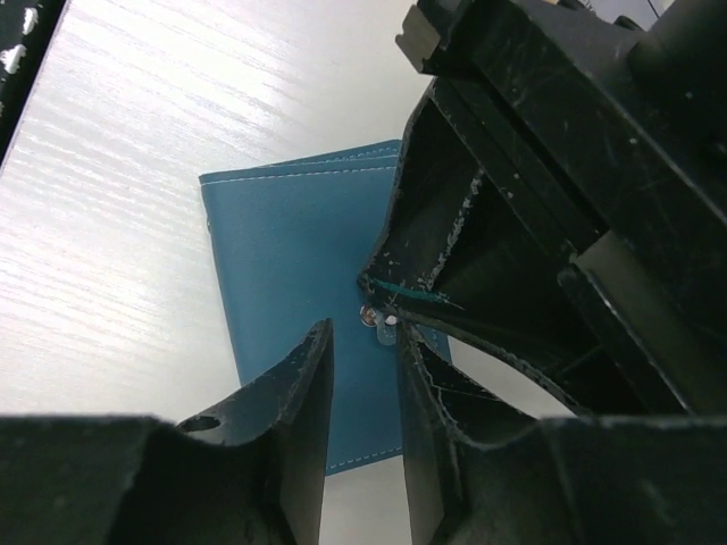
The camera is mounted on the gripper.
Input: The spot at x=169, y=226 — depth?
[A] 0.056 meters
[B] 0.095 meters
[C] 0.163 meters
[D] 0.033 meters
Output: C
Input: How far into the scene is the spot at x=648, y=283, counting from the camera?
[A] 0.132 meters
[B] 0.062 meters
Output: B
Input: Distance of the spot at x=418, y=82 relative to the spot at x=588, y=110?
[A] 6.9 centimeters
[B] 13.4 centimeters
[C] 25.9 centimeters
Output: B
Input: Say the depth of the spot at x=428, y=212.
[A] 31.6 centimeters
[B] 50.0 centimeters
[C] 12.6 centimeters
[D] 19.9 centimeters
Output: C
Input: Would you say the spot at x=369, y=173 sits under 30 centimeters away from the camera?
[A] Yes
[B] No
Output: A
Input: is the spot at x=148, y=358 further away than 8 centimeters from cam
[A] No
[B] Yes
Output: B
